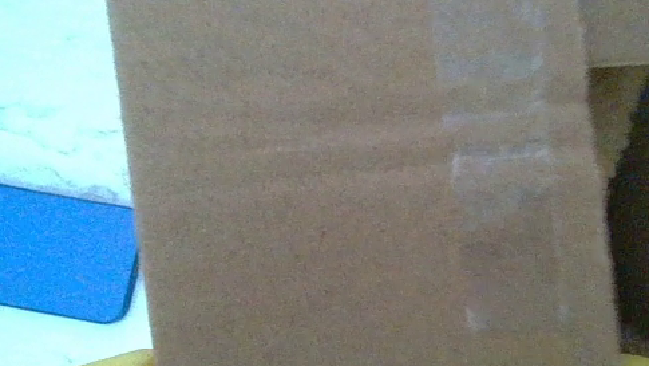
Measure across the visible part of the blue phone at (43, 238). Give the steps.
True span ≈ 7.0 cm
Endpoints: (31, 309), (51, 194)
Apparent span = √((51 − 31)² + (309 − 194)²) = 117 px
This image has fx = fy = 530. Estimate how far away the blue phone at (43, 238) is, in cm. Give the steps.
Distance = focal length × true span ÷ apparent span = 530 × 7.0 ÷ 117 = 31.7 cm
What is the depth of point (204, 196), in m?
0.07
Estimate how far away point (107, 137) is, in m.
0.33
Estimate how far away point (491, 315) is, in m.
0.08
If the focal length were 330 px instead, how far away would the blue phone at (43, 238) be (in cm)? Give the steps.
Distance = focal length × true span ÷ apparent span = 330 × 7.0 ÷ 117 = 19.7 cm
